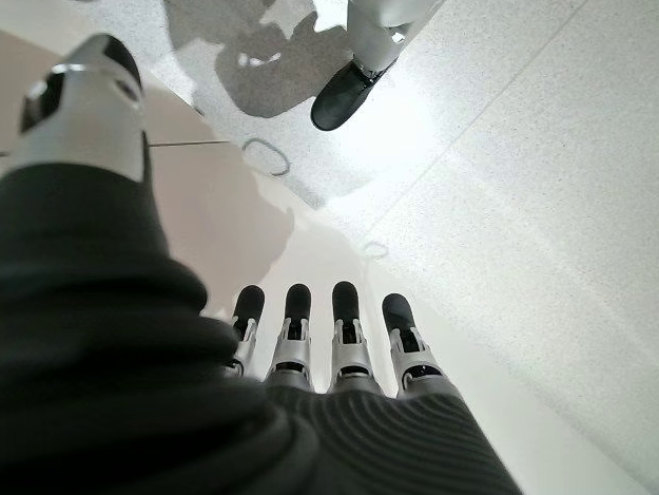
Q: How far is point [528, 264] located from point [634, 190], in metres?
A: I'd say 0.203 m.
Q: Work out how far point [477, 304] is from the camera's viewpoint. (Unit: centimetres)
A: 65.8 cm from the camera.
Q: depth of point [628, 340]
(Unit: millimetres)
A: Roughly 701 mm from the viewpoint.
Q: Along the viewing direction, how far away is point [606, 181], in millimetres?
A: I'd estimate 597 mm.
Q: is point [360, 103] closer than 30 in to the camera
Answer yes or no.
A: yes
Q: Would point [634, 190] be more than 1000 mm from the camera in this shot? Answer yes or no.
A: no
